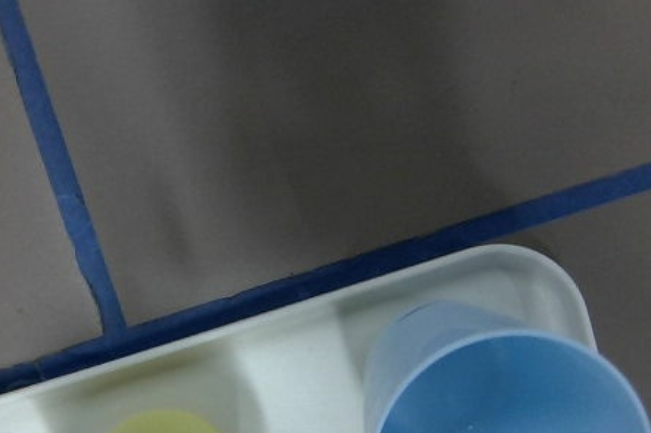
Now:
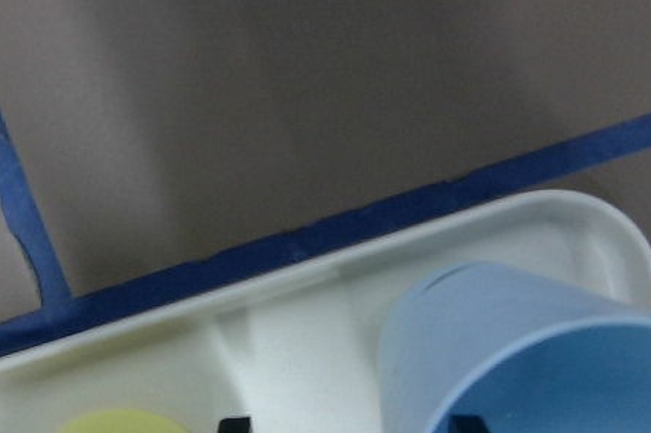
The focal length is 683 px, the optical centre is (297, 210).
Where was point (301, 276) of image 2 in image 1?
[305, 311]
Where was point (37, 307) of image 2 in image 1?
[99, 334]
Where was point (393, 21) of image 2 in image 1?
[376, 116]
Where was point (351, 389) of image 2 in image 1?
[345, 403]
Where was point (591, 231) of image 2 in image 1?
[534, 277]
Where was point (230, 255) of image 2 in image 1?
[250, 294]
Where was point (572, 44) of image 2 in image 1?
[514, 133]
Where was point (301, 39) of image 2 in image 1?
[306, 129]
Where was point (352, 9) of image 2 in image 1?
[345, 107]
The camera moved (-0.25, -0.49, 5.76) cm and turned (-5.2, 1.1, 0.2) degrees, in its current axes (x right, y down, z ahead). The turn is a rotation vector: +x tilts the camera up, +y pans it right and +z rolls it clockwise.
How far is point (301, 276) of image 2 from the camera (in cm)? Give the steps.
Same point in image 1: (305, 311)
Lens distortion: small
Without the rotation = (305, 311) rotated by (5.2, -1.1, -0.2) degrees = (292, 248)
Parallax in y = 248 − 276 = -28 px
Pixels from centre = 248 − 210 = 38 px
Depth = (focal length × move down − pixels from centre × move ahead) / parallax = (683 × (-0.49) − 38 × 5.76) / (-28) = (-334.67 − 218.88) / (-28) = -553.55 / (-28) = 19.8 cm
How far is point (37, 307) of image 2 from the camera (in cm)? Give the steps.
Same point in image 1: (99, 334)
Lens distortion: small
Without the rotation = (99, 334) rotated by (5.2, -1.1, -0.2) degrees = (88, 272)
Parallax in x = 88 − 37 = 51 px
Pixels from centre = 88 − 297 = -209 px
Depth = (focal length × move right − pixels from centre × move ahead) / parallax = (683 × (-0.25) − (-209) × 5.76) / 51 = (-170.75 − (-1203.84)) / 51 = 1033.09 / 51 = 20.3 cm
